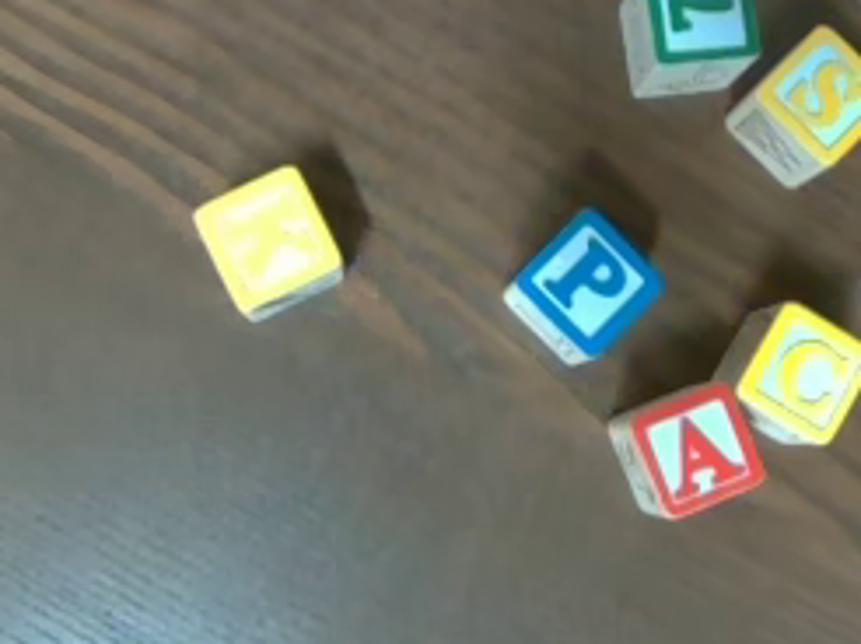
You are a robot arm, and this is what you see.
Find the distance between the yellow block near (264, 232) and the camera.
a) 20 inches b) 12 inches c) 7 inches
b
